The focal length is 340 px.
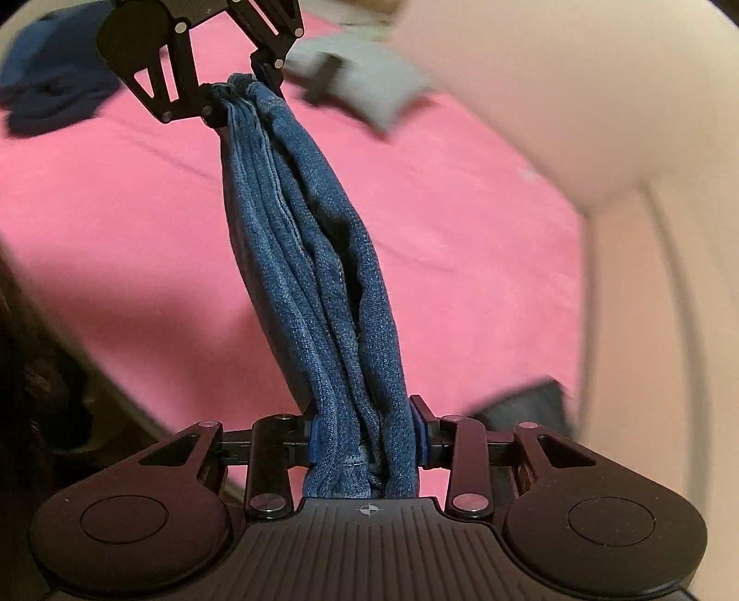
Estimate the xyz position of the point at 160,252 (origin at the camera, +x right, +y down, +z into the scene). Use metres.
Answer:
(-0.332, -0.091, 0.479)

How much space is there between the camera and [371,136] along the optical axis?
2.759 ft

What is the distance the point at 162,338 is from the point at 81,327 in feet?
0.453

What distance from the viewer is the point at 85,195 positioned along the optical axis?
1.465 feet

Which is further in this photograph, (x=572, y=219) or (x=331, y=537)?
(x=572, y=219)

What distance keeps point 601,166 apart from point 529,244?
591 millimetres

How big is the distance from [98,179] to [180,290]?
0.315 m

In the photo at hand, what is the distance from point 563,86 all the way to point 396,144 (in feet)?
2.449

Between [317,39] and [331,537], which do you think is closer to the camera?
[331,537]

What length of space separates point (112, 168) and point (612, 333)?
131.2 cm

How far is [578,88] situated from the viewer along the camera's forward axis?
2.863ft

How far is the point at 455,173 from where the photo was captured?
3.095ft

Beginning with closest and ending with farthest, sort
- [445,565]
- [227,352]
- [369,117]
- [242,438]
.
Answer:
[445,565]
[242,438]
[227,352]
[369,117]

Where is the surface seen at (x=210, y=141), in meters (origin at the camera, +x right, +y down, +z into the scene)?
(-0.329, -0.359, 0.617)

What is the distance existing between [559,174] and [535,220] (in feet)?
1.199

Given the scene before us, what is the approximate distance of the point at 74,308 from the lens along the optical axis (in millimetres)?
378

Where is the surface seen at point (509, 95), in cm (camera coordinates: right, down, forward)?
(56.4, -82.4, 104.7)

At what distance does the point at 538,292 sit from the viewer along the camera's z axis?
87.5 centimetres

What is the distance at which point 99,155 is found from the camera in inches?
19.20

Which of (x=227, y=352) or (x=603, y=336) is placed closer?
(x=227, y=352)

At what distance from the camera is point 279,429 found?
0.091 metres

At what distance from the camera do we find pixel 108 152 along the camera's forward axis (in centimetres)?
49.8

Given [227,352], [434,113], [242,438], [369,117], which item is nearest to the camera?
[242,438]
